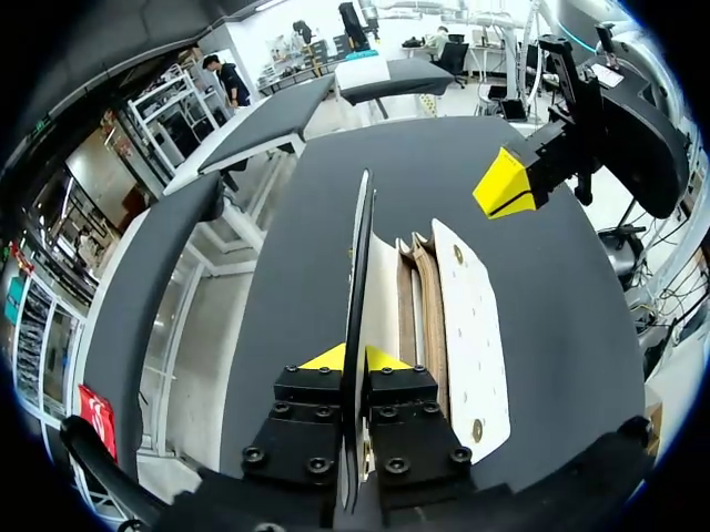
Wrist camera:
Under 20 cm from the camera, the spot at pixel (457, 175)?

No.

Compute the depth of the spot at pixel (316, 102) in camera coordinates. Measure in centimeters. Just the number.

118.8

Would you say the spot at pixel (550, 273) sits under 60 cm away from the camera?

Yes.

